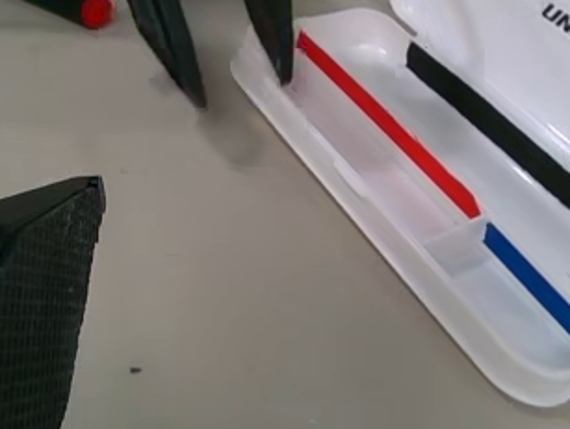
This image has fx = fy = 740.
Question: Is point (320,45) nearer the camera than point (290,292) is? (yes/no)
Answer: No

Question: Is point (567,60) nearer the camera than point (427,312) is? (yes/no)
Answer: No

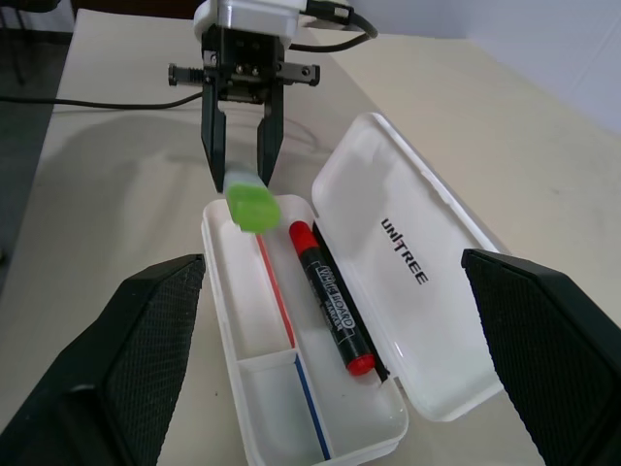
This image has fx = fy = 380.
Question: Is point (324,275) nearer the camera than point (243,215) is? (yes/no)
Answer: No

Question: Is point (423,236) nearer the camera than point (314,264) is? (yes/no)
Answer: Yes

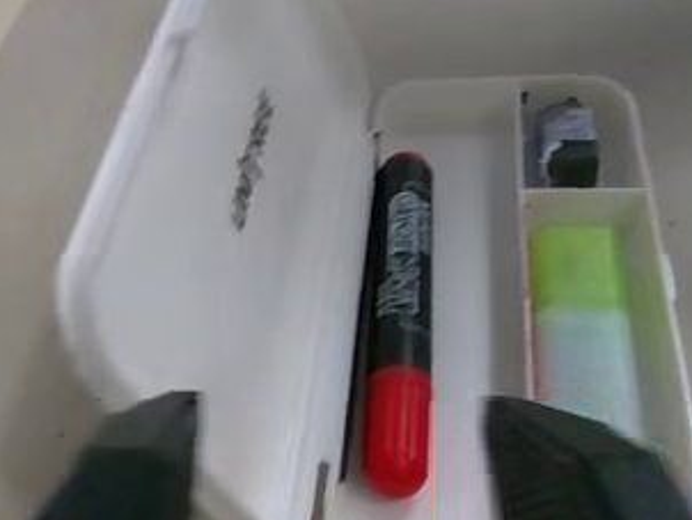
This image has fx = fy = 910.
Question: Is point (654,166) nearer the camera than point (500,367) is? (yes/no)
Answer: No

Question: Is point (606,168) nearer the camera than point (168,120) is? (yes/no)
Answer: No

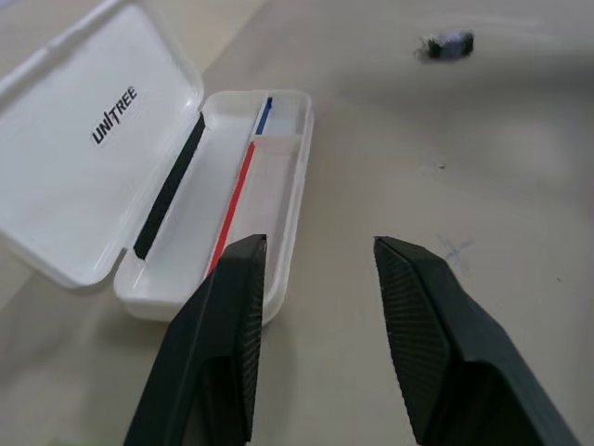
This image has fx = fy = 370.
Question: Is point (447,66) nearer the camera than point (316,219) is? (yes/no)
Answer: No

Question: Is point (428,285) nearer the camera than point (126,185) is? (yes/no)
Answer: Yes

